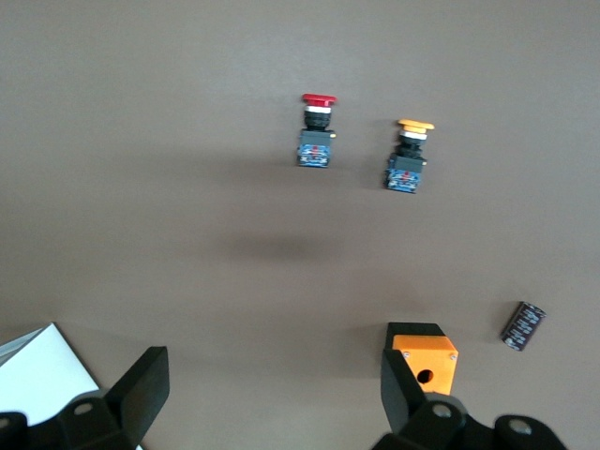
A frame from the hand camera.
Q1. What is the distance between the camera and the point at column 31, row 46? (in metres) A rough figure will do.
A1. 0.39 metres.

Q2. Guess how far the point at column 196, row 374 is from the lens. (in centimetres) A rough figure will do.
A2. 51 centimetres.

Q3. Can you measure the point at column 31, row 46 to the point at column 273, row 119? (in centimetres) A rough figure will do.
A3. 27 centimetres.

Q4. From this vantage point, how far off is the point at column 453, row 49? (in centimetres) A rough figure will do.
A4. 40 centimetres.

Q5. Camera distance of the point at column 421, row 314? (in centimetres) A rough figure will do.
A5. 50 centimetres.

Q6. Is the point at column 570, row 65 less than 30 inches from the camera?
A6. Yes.

